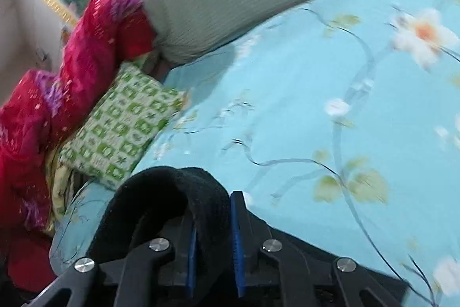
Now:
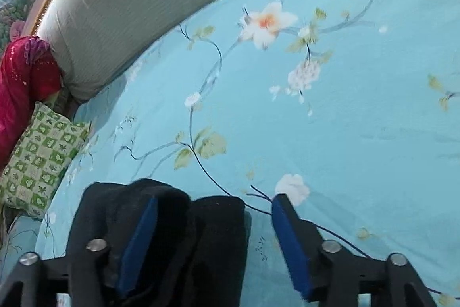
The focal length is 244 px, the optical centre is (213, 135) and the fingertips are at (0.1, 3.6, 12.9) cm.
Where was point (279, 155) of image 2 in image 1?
[447, 231]
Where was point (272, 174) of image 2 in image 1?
[434, 252]
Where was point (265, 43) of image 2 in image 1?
[426, 62]
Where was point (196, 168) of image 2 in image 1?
[345, 210]
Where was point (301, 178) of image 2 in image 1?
out of view
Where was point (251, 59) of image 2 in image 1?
[410, 78]
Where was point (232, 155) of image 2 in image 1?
[395, 211]
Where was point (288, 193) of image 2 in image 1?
[445, 280]
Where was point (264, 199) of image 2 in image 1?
[423, 280]
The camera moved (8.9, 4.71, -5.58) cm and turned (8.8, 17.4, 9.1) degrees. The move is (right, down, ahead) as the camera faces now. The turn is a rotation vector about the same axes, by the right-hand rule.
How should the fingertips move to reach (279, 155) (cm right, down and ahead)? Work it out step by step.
Match in image 1: (447, 231)
Lens distortion: too large to triangulate
Estimated depth ≈ 20.4 cm
Right of the camera = (x − centre x) × depth ÷ focal length = (279 − 213) × 20.4 ÷ 244 = 5.5 cm
Down from the camera = (y − centre y) × depth ÷ focal length = (155 − 135) × 20.4 ÷ 244 = 1.7 cm
Offset = (right, down, depth) − fingertips = (5.5, 1.7, 20.4) − (0.1, 3.6, 12.9) = (5.4, -1.9, 7.5) cm
Would closing now pinch that exact spot? no
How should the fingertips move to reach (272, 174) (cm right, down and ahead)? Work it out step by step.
Match in image 1: (434, 252)
Lens distortion: too large to triangulate
Estimated depth ≈ 19.8 cm
Right of the camera = (x − centre x) × depth ÷ focal length = (272 − 213) × 19.8 ÷ 244 = 4.8 cm
Down from the camera = (y − centre y) × depth ÷ focal length = (174 − 135) × 19.8 ÷ 244 = 3.2 cm
Offset = (right, down, depth) − fingertips = (4.8, 3.2, 19.8) − (0.1, 3.6, 12.9) = (4.7, -0.4, 6.9) cm
Would closing now pinch that exact spot? no
